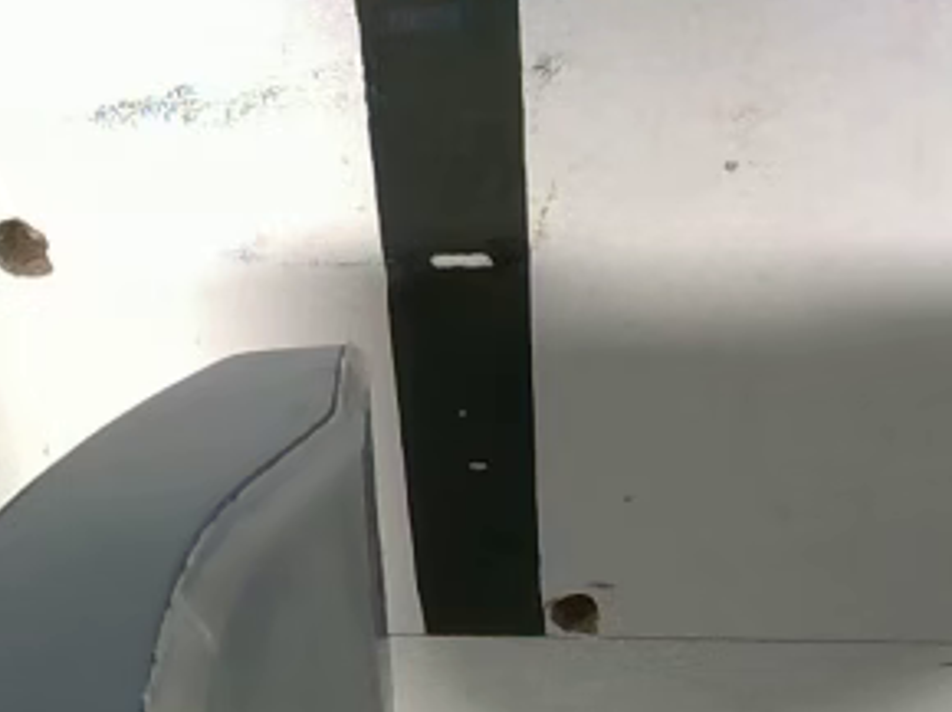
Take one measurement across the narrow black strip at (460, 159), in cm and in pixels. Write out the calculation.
Real size ≈ 2.0 cm
Edges: (372, 166), (522, 155)
Apparent size = sqrt((522 - 372)^2 + (166 - 155)^2) = 150 px
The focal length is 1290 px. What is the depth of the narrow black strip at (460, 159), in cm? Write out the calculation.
Distance from the camera = focal length * real size / apparent size = 1290 * 2.0 / 150 = 17.2 cm
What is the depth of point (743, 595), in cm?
20.3
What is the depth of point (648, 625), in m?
0.209
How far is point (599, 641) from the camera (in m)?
0.212
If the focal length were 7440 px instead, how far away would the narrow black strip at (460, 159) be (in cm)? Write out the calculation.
Distance from the camera = focal length * real size / apparent size = 7440 * 2.0 / 150 = 99.2 cm
